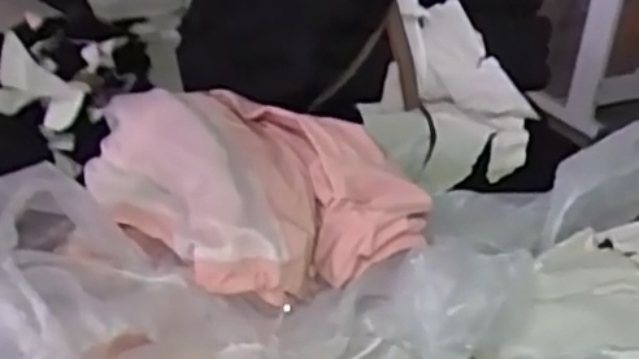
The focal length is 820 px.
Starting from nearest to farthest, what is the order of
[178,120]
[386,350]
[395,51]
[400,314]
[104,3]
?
[386,350] < [400,314] < [178,120] < [395,51] < [104,3]

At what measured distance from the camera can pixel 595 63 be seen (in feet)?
9.114

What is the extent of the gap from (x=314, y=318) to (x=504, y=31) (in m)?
0.485

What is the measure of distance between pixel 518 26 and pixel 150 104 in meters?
0.469

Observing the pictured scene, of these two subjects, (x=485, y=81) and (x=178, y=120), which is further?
(x=485, y=81)

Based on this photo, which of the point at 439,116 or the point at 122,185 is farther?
the point at 439,116

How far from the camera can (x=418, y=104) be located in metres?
1.019

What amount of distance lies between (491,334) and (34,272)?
1.258 ft

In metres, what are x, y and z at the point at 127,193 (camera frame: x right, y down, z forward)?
(-0.193, 0.014, 0.843)

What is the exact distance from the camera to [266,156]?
2.607 feet

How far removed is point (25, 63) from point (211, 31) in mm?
269

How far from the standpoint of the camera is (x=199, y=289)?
715mm

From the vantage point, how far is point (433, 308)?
0.692 metres

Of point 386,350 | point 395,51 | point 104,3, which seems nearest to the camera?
point 386,350

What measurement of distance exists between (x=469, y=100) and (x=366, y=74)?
0.465ft

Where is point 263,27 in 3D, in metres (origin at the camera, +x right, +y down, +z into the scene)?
(-0.072, -0.192, 1.049)

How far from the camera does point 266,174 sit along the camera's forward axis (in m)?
0.779

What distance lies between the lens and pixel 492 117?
3.449ft

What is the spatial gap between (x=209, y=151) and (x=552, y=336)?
14.41 inches

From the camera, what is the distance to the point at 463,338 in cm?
68.4

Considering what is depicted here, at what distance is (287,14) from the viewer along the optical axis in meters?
1.032

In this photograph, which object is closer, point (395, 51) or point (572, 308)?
point (572, 308)

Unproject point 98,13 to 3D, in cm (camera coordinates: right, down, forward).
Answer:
(-39.7, -29.8, 150.0)
